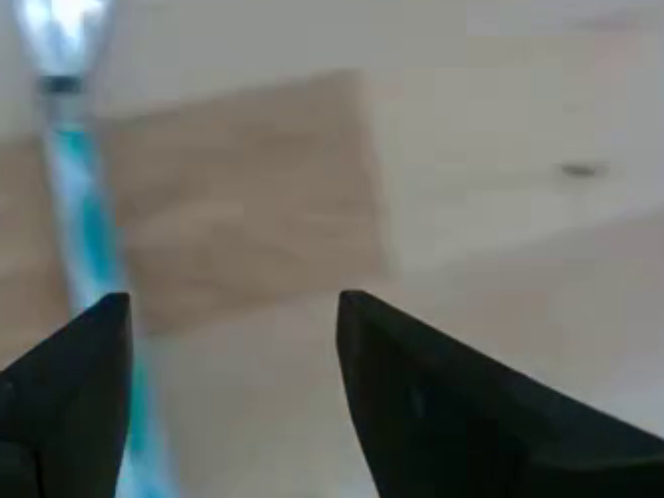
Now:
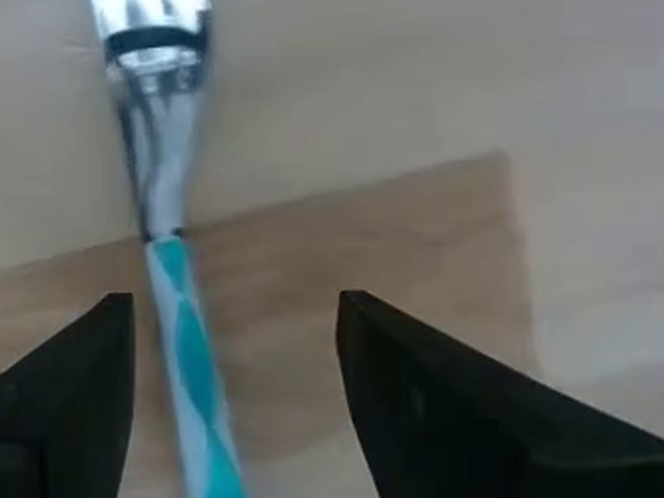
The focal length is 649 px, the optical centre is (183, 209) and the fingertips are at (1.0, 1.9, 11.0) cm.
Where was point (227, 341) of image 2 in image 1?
[124, 231]
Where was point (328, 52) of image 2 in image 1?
out of view
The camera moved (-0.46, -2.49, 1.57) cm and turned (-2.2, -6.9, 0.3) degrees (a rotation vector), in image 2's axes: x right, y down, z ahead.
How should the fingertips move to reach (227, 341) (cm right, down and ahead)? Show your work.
In image 1: (124, 231)
Lens distortion: small
With the camera's turn undone = (124, 231) rotated by (2.2, 6.9, -0.3) degrees = (202, 206)
Shift in y = 206 - 341 = -135 px
Pixels from centre = 206 - 209 = -3 px
Depth = (focal length * move down - pixels from centre * move ahead) / shift = (649 * (-2.49) - (-3) * 1.57) / (-135) = (-1616.01 - (-4.71)) / (-135) = -1611.3 / (-135) = 11.9 cm
Right of the camera = (x - centre x) * depth / focal length = (227 - 183) * 11.9 / 649 = 0.8 cm
Down from the camera = (y - centre y) * depth / focal length = (341 - 209) * 11.9 / 649 = 2.4 cm
From the fingertips = (right, down, depth) - fingertips = (0.8, 2.4, 11.9) - (1.0, 1.9, 11.0) = (-0.2, 0.5, 0.9) cm
If I closed now, would that point be between the fingertips? maybe
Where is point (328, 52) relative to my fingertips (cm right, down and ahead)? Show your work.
In image 1: out of view, so can't triangulate
Estimated depth ≈ 11.2 cm
Right of the camera = (x - centre x) * depth / focal length = (328 - 183) * 11.2 / 649 = 2.5 cm
Down from the camera = (y - centre y) * depth / focal length = (52 - 209) * 11.2 / 649 = -2.7 cm
From the fingertips = (right, down, depth) - fingertips = (2.5, -2.7, 11.2) - (1.0, 1.9, 11.0) = (1.5, -4.6, 0.2) cm
If I closed now, would that point be between the fingertips? no
